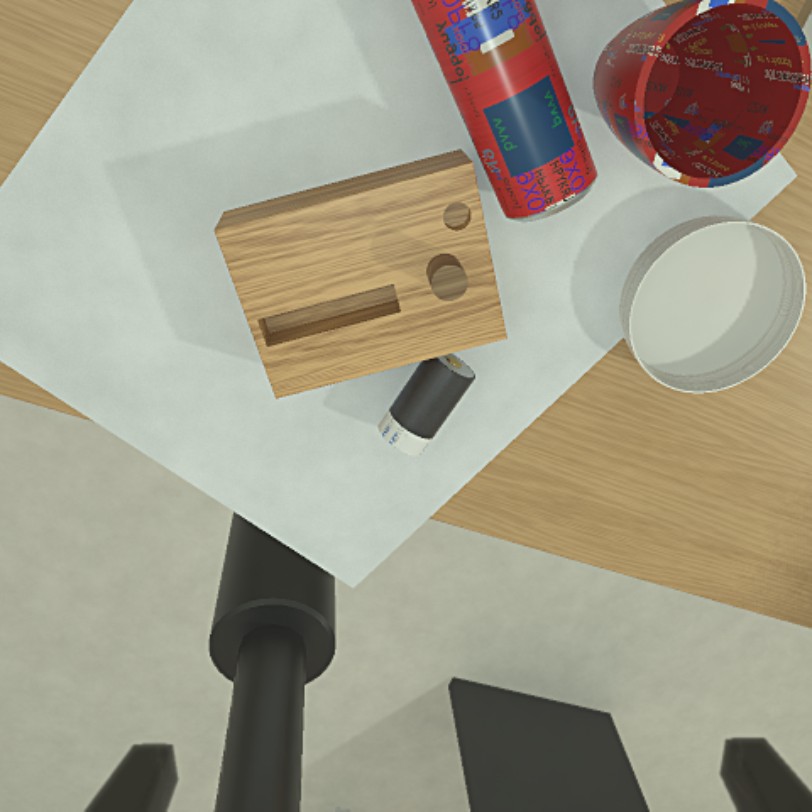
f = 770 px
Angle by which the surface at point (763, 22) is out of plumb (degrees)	2 deg
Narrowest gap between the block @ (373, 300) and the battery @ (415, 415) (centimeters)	0.6 cm
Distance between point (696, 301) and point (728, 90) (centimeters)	13.3 cm
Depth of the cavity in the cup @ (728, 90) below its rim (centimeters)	9.8 cm
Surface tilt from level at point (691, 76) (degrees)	76 deg
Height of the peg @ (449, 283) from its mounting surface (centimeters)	2.1 cm
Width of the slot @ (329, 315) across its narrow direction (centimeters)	1.7 cm
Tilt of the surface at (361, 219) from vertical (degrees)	90 deg
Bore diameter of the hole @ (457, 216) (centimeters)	1.5 cm
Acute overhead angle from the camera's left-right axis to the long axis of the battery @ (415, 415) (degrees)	58 deg
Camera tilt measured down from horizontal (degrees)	62 deg
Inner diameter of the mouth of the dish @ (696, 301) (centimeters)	10.5 cm
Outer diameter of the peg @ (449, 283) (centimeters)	1.9 cm
